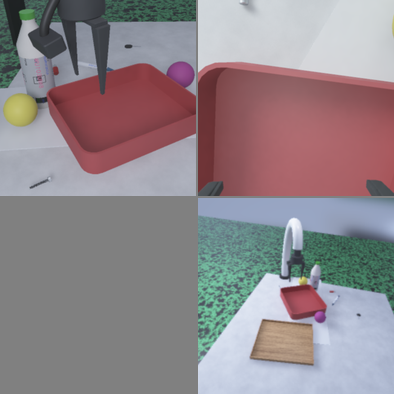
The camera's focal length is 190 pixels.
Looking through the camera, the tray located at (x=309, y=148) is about 22 cm away.
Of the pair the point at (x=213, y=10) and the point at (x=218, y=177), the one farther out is the point at (x=218, y=177).
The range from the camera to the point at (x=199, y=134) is 18 cm.
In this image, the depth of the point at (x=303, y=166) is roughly 23 cm.
